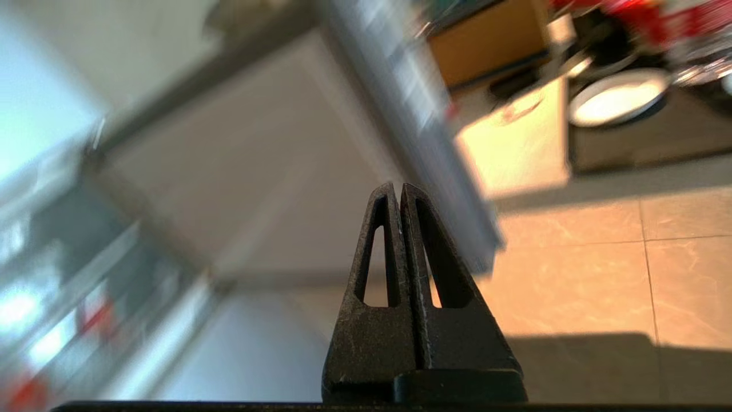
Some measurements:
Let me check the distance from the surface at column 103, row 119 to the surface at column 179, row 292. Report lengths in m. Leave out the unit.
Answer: 0.354
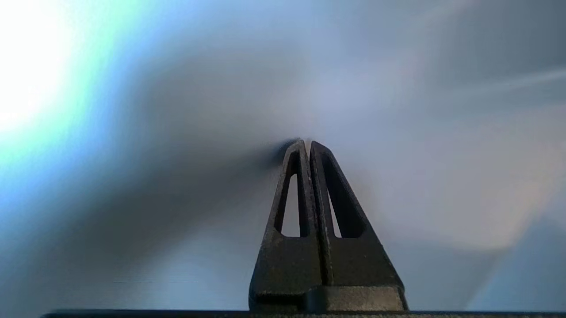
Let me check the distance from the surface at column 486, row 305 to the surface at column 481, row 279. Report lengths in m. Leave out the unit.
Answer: 0.058
